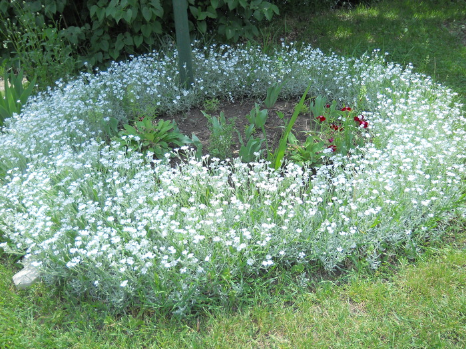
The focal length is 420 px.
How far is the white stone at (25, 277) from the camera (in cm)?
282.6
